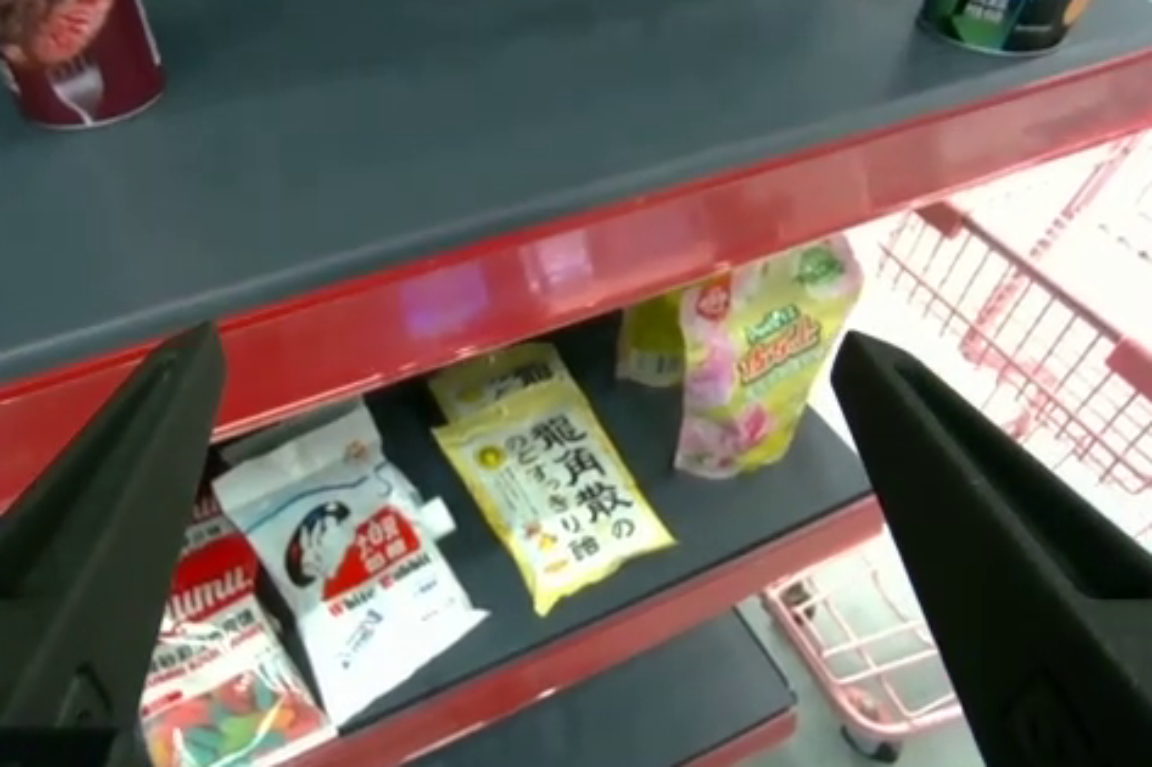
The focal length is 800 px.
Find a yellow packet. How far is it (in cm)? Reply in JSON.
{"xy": [576, 522], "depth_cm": 65.7}
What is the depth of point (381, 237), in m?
0.283
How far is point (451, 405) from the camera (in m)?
0.751
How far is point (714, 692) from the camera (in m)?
0.981
